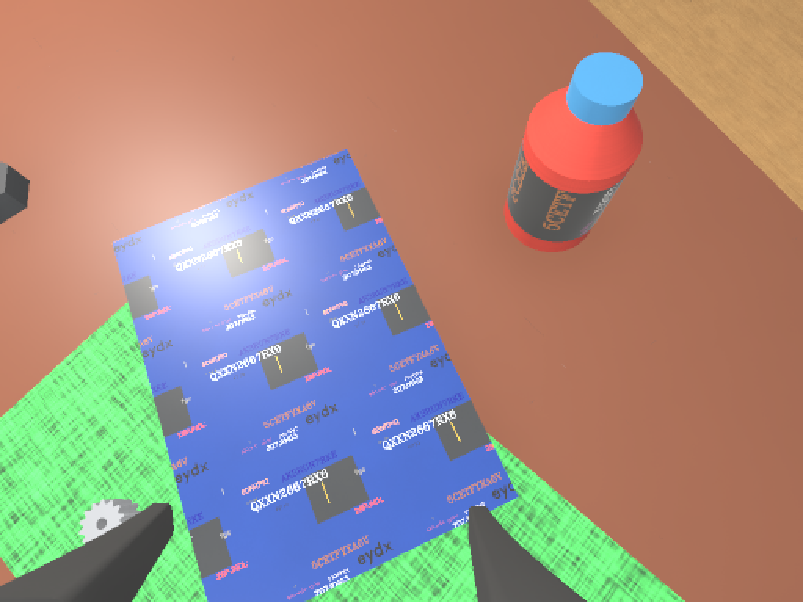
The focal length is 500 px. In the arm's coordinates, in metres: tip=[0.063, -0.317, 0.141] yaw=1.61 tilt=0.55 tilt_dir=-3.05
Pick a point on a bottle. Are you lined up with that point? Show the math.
Bottle: at (576, 154)
Spot straight below the gripper: (366, 503)
Error right in the picture ≈ 0.104 m
Error up in the picture ≈ 0.159 m
Picture right, in the arm's axes = (cos(yaw), sin(yaw)) = (cos(1.61), sin(1.61)) = (-0.039, 0.999)
Picture up, in the arm's axes = (-sin(yaw), cos(yaw)) = (-0.999, -0.039)
Move = error right × picture right + error up × picture up = 0.104 × (-0.039, 0.999) + 0.159 × (-0.999, -0.039) = (-0.163, 0.098) m
Target = tip + move = (0.063, -0.317) + (-0.163, 0.098) = (-0.100, -0.219) m
Distance to move = √((-0.163)² + 0.098²) = 0.190 m
Lined up (within 0.02 m)? 0.190 ≥ 0.02, so no
